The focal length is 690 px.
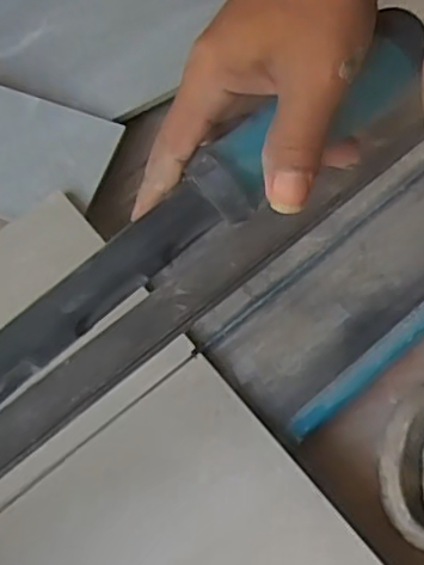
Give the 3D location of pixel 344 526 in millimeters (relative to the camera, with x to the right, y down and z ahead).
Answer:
(77, 141, 421)

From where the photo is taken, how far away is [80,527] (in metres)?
0.430

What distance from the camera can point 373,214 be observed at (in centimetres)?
51.7

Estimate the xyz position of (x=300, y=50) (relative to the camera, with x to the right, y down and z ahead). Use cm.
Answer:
(3.5, -9.3, 27.1)

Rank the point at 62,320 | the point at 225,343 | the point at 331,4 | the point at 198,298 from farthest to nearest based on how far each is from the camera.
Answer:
the point at 225,343
the point at 198,298
the point at 62,320
the point at 331,4

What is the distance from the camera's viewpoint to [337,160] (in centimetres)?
33.2

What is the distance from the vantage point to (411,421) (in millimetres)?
453

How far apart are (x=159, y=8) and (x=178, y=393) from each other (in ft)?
1.274

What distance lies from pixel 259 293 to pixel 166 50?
0.261m

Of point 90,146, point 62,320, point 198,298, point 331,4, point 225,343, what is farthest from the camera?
point 90,146

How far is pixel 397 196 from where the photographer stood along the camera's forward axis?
521 mm

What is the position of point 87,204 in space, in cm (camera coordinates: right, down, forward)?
(-10.0, -6.3, 54.3)

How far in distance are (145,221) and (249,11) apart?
3.95 inches

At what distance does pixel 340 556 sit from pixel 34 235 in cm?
29.9

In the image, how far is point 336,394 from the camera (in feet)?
1.532

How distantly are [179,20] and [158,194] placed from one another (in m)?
0.387

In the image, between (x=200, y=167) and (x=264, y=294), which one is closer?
(x=200, y=167)

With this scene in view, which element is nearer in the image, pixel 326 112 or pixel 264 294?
pixel 326 112

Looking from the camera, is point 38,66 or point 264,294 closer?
point 264,294

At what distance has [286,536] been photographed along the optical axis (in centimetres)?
42.2

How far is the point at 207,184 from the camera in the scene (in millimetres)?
300

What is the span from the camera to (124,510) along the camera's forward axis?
0.434m

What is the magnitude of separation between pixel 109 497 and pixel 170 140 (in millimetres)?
242
